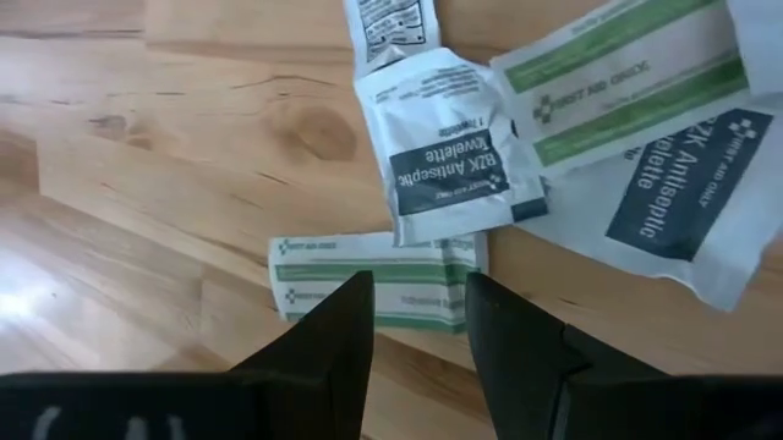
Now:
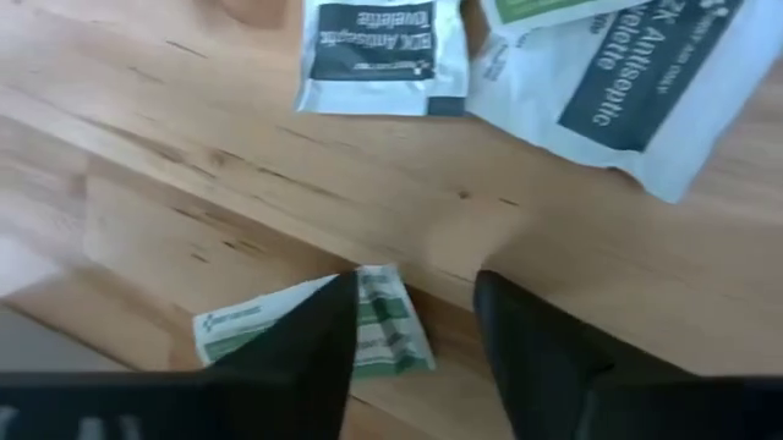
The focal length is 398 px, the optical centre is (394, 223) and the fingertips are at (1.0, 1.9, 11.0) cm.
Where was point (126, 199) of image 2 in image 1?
[233, 300]
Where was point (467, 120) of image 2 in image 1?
[525, 234]
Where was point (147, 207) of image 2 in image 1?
[249, 306]
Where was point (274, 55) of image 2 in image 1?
[350, 182]
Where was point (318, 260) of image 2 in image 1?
[402, 354]
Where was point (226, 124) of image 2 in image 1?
[315, 237]
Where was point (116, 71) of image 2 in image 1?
[221, 199]
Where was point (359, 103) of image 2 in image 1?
[448, 226]
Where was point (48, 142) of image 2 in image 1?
[172, 255]
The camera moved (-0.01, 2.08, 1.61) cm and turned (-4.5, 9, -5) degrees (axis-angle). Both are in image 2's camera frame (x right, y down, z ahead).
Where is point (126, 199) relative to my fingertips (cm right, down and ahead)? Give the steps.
In image 1: (233, 300)
Lens distortion: small
Without the rotation = (233, 300) rotated by (4.5, -9, 5) degrees = (152, 255)
Disparity in y = 255 − 199 = 56 px
Pixels from centre = 255 − 223 = 32 px
Depth = (focal length × move down − pixels from centre × move ahead) / disparity = (398 × 2.08 − 32 × 1.61) / 56 = (827.84 − 51.52) / 56 = 776.32 / 56 = 13.9 cm
Right of the camera = (x − centre x) × depth / focal length = (126 − 394) × 13.9 / 398 = -9.4 cm
Down from the camera = (y − centre y) × depth / focal length = (199 − 223) × 13.9 / 398 = -0.8 cm
From the fingertips = (right, down, depth) − fingertips = (-9.4, -0.8, 13.9) − (1.0, 1.9, 11.0) = (-10.4, -2.7, 2.9) cm
Between the fingers? no
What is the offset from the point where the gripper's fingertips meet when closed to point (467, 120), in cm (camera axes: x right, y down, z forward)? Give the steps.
In image 1: (525, 234)
Lens distortion: small
Without the rotation = (525, 234) rotated by (4.5, -9, 5) degrees = (459, 211)
Disparity in y = 211 − 120 = 91 px
Pixels from centre = 211 − 223 = -12 px
Depth = (focal length × move down − pixels from centre × move ahead) / disparity = (398 × 2.08 − (-12) × 1.61) / 91 = (827.84 − (-19.32)) / 91 = 847.16 / 91 = 9.3 cm
Right of the camera = (x − centre x) × depth / focal length = (467 − 394) × 9.3 / 398 = 1.7 cm
Down from the camera = (y − centre y) × depth / focal length = (120 − 223) × 9.3 / 398 = -2.4 cm
From the fingertips = (right, down, depth) − fingertips = (1.7, -2.4, 9.3) − (1.0, 1.9, 11.0) = (0.7, -4.3, -1.7) cm
Between the fingers? no
